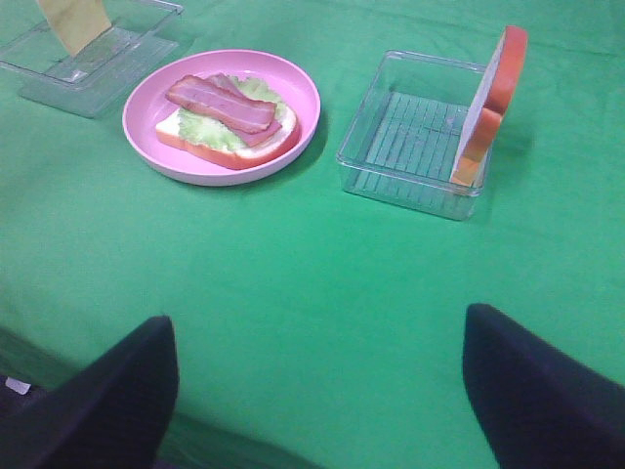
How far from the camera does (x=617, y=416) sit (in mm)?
71

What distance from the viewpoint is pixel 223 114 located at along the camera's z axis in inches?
18.95

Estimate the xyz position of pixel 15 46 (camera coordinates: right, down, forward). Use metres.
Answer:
(-0.363, -0.209, 0.602)

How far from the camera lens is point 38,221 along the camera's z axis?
0.45 m

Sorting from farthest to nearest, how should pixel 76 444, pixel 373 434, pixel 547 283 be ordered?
1. pixel 547 283
2. pixel 373 434
3. pixel 76 444

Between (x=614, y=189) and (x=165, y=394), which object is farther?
(x=614, y=189)

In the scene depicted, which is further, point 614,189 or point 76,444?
point 614,189

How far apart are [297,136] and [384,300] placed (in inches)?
7.72

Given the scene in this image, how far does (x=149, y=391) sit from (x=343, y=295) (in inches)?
12.11

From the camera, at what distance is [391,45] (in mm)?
643

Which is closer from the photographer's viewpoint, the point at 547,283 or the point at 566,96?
the point at 547,283

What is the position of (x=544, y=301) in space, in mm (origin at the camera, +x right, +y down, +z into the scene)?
(187, 68, 397)

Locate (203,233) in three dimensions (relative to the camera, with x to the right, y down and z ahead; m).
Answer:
(-0.099, 0.014, 0.444)

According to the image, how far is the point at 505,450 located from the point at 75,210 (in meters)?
0.45

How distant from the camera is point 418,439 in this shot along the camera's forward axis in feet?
1.09

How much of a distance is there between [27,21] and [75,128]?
250 millimetres

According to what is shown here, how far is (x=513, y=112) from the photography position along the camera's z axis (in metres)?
0.55

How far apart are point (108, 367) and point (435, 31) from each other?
0.67 metres

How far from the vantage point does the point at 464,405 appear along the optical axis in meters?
0.34

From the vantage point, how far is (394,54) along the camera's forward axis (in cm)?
55.7

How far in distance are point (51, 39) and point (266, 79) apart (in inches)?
11.59

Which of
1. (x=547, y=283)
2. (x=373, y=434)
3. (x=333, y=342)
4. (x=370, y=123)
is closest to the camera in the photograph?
(x=373, y=434)

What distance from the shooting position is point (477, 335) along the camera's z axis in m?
0.11
